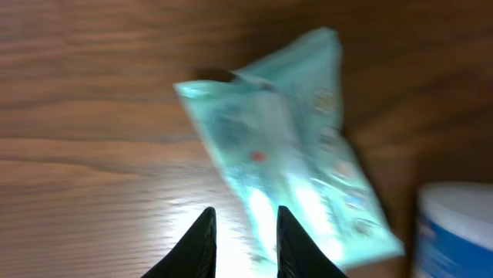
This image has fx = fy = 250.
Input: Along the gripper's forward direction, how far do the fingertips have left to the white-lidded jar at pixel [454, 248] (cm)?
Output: approx. 1.3 cm
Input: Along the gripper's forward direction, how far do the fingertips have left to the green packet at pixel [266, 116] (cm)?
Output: approx. 6.3 cm
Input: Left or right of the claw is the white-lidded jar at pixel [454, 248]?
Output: right
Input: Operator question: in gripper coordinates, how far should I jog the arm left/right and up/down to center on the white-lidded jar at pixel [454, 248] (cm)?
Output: 9.8 cm right, 2.3 cm down
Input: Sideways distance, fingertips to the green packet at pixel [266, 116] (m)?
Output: 0.012 m right
